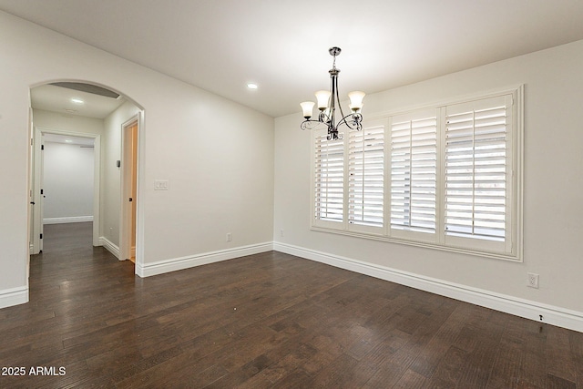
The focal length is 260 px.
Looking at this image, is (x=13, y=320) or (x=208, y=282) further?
(x=208, y=282)

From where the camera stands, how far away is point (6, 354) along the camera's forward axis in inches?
71.6

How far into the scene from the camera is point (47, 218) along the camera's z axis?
830 cm

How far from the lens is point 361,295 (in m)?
3.04

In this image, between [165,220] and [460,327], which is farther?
[165,220]

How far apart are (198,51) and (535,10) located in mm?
3011

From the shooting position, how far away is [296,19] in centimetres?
224

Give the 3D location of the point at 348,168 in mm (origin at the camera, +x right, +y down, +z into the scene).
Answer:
(868, -403, 3980)

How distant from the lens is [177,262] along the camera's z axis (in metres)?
3.76

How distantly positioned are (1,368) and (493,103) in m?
4.65

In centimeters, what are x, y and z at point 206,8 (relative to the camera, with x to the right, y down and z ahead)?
(-70, -154, 216)

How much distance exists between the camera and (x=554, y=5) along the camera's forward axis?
1.97 m

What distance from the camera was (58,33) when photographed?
2.63 meters

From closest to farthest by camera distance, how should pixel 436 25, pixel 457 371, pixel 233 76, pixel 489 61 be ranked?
pixel 457 371 < pixel 436 25 < pixel 489 61 < pixel 233 76

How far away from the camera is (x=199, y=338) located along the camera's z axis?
6.91 ft

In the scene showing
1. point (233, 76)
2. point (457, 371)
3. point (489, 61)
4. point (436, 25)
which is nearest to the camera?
point (457, 371)

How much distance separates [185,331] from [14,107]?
262 centimetres

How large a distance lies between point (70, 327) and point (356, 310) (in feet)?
8.44

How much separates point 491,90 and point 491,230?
1490 millimetres

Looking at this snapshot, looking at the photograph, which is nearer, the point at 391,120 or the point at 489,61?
the point at 489,61

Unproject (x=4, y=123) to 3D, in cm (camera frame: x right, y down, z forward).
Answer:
(-265, -66, 241)

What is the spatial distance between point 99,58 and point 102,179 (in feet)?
10.7

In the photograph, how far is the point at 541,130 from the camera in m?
2.54
